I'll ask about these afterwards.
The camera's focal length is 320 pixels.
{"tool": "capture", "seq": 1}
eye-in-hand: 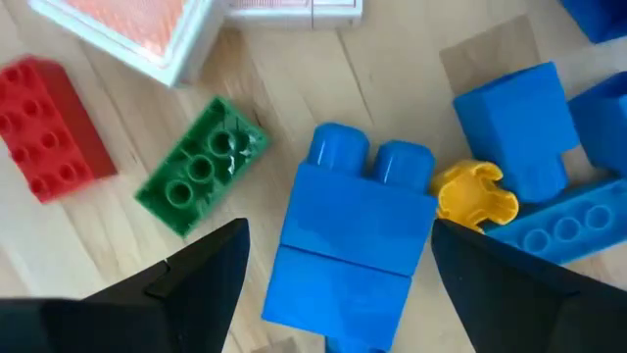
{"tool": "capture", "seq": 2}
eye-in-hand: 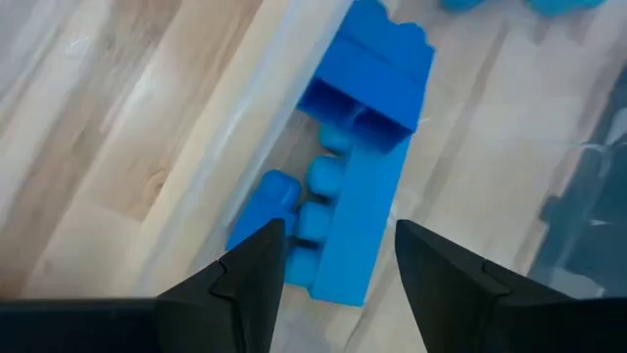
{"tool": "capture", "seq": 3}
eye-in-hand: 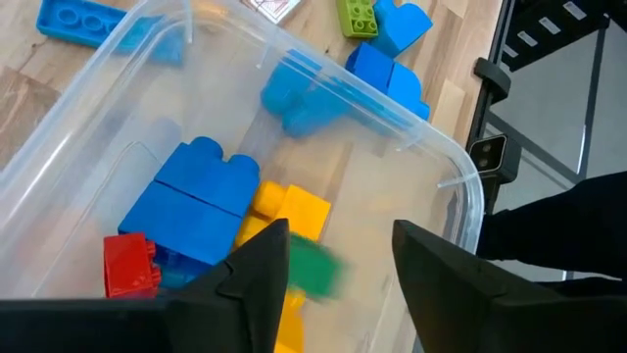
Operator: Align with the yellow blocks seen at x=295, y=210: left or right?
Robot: left
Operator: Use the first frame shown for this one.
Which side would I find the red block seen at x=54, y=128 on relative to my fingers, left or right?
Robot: left
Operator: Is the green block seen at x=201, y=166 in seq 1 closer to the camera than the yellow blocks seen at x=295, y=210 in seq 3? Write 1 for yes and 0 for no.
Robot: 1
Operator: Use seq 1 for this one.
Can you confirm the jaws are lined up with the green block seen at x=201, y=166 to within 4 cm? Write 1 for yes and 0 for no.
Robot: 0
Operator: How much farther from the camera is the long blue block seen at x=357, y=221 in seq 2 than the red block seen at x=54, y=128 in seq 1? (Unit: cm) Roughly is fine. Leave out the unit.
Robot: 5
